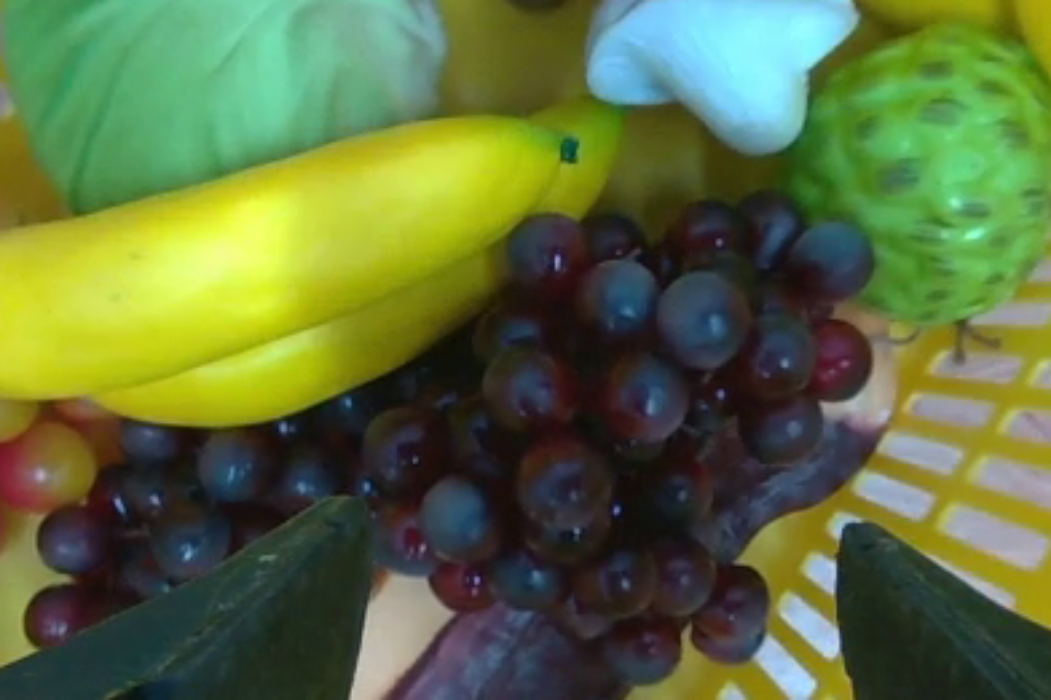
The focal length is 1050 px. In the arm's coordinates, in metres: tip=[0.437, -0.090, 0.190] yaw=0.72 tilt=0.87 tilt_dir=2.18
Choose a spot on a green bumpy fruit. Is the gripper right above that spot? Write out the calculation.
Green bumpy fruit: at (929, 146)
Where the gripper would land: (560, 486)
Error right in the picture ≈ 0.088 m
Error up in the picture ≈ 0.081 m
Picture right, in the arm's axes = (cos(yaw), sin(yaw)) = (cos(0.72), sin(0.72)) = (0.752, 0.659)
Picture up, in the arm's axes = (-sin(yaw), cos(yaw)) = (-0.659, 0.752)
Move = error right × picture right + error up × picture up = 0.088 × (0.752, 0.659) + 0.081 × (-0.659, 0.752) = (0.013, 0.119) m
Goal = tip + move = (0.437, -0.090) + (0.013, 0.119) = (0.450, 0.029) m
Distance to move = √(0.013² + 0.119²) = 0.120 m
Lined up (within 0.02 m)? 0.120 ≥ 0.02, so no
